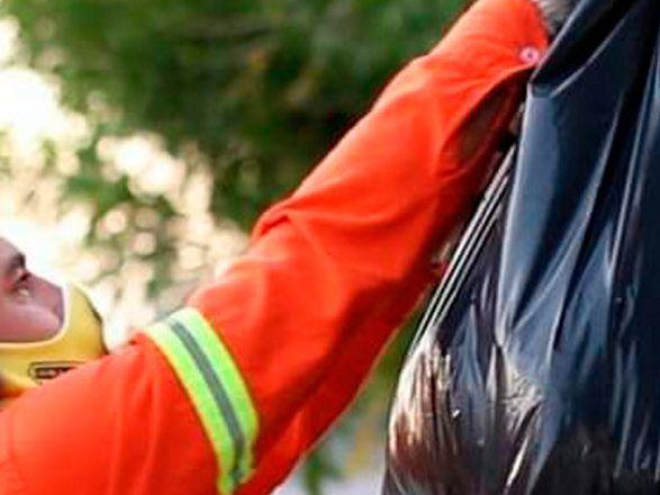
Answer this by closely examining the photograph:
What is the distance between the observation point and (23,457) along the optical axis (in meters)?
1.98

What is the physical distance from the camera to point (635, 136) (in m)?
2.05

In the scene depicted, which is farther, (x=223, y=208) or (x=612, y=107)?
(x=223, y=208)

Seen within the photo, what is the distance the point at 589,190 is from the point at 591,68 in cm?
11

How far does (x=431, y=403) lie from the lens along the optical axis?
209 cm

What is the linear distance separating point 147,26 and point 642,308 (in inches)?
208

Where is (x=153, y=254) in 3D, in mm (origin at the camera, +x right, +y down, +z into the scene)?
(-520, 21, 7245)

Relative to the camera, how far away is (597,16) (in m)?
2.06

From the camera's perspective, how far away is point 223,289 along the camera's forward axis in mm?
1973

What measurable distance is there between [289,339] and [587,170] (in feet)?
0.93

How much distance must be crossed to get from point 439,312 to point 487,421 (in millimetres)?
179

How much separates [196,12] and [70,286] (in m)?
5.03

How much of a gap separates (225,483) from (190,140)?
5412mm

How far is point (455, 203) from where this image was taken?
204cm

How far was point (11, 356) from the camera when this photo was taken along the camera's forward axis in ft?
7.04

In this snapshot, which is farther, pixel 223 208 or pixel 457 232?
pixel 223 208

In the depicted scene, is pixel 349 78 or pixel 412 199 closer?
pixel 412 199

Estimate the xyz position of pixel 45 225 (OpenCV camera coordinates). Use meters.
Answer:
(-0.86, -0.07, 7.38)

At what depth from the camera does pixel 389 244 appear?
1.98m

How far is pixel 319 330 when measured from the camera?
1957 millimetres

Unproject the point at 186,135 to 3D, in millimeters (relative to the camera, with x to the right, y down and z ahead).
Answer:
(-429, -334, 7342)
